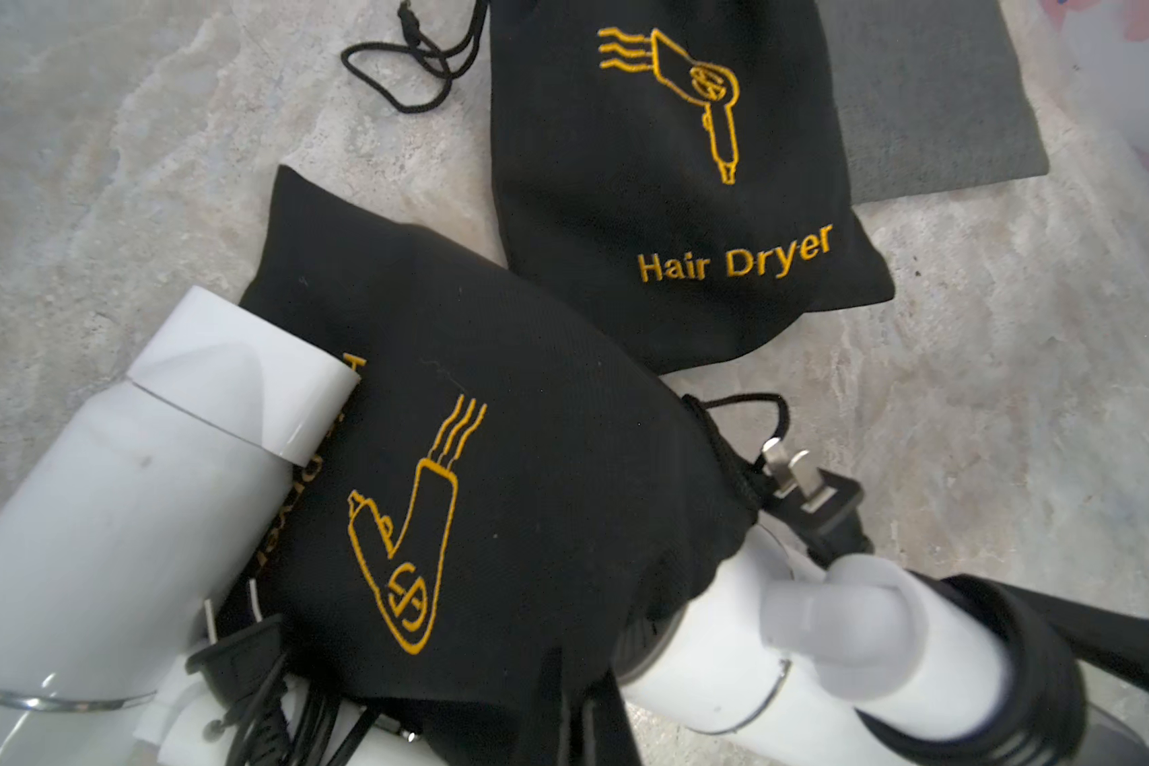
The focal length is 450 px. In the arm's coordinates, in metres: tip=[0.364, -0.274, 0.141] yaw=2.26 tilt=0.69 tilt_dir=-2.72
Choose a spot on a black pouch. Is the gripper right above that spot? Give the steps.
Black pouch: pixel (672, 178)
Spot straight below the gripper: (520, 577)
Gap right in the picture ≈ 0.053 m
Gap up in the picture ≈ 0.155 m
Picture right, in the arm's axes = (cos(yaw), sin(yaw)) = (cos(2.26), sin(2.26)) = (-0.636, 0.772)
Picture up, in the arm's axes = (-sin(yaw), cos(yaw)) = (-0.772, -0.636)
Move = gap right · picture right + gap up · picture up = 0.053 · (-0.636, 0.772) + 0.155 · (-0.772, -0.636) = (-0.153, -0.058) m
New position = tip + move = (0.364, -0.274) + (-0.153, -0.058) = (0.211, -0.332) m
Distance to move = √((-0.153)² + (-0.058)²) = 0.164 m
Lined up (within 0.02 m)? 0.164 ≥ 0.02, so no
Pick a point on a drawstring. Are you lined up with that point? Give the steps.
Drawstring: pixel (420, 46)
Spot straight below the gripper: (520, 577)
Gap right in the picture ≈ -0.060 m
Gap up in the picture ≈ 0.261 m
Picture right, in the arm's axes = (cos(yaw), sin(yaw)) = (cos(2.26), sin(2.26)) = (-0.636, 0.772)
Picture up, in the arm's axes = (-sin(yaw), cos(yaw)) = (-0.772, -0.636)
Move = gap right · picture right + gap up · picture up = -0.060 · (-0.636, 0.772) + 0.261 · (-0.772, -0.636) = (-0.163, -0.212) m
New position = tip + move = (0.364, -0.274) + (-0.163, -0.212) = (0.201, -0.486) m
Distance to move = √((-0.163)² + (-0.212)²) = 0.267 m
Lined up (within 0.02 m)? 0.267 ≥ 0.02, so no
